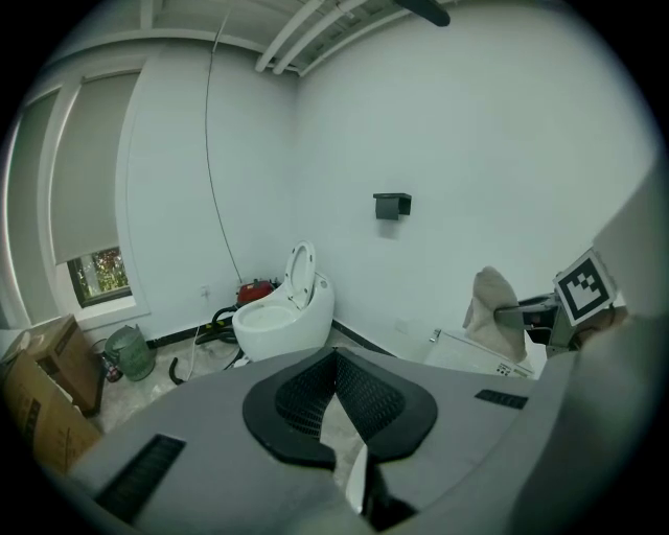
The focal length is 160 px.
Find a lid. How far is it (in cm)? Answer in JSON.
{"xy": [300, 268], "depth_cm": 107.3}
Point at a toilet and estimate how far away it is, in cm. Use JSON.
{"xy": [291, 320], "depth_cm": 85.4}
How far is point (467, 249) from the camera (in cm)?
59.9
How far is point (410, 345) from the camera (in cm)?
90.9
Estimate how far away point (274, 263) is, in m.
1.577
